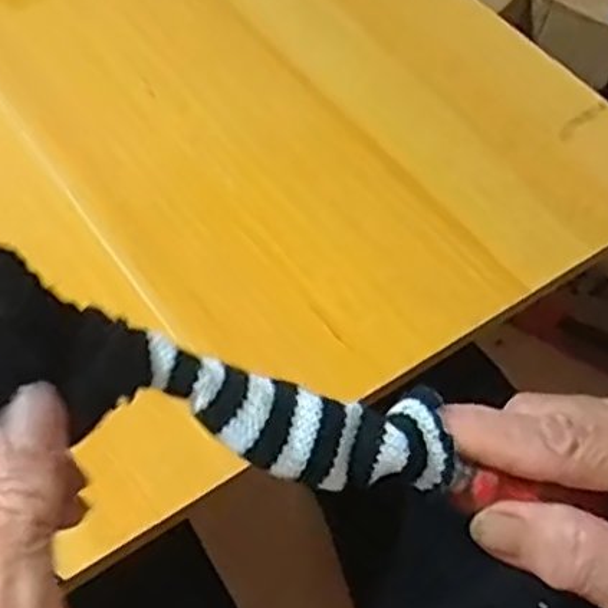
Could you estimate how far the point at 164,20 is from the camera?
0.512m

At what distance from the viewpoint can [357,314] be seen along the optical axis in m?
0.413

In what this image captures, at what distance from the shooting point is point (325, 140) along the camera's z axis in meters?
0.480

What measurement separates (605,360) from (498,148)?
56.3 cm

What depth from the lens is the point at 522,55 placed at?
52.4 centimetres

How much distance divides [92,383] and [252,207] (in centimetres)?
23.7

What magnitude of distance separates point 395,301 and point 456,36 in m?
0.197

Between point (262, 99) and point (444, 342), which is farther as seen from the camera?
point (262, 99)

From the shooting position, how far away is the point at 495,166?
476 millimetres

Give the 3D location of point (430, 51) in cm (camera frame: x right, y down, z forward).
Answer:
(7.5, -15.0, 51.8)

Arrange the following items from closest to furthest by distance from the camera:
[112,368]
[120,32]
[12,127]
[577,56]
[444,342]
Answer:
[112,368] < [444,342] < [12,127] < [120,32] < [577,56]

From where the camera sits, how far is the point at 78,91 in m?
0.479

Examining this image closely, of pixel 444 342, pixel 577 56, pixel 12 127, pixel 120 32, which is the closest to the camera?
pixel 444 342

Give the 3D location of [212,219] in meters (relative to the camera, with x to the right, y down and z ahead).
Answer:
(-0.046, -0.043, 0.436)

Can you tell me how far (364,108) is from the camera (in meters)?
0.495

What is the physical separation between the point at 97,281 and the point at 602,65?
2.864 ft

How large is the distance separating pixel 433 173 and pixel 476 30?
122 mm

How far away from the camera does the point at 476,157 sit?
0.480m

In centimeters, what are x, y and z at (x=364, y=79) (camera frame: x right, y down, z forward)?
(3.5, -13.1, 50.9)

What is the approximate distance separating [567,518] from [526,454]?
0.083ft

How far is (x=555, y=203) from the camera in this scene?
469 millimetres

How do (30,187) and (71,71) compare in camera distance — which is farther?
(71,71)
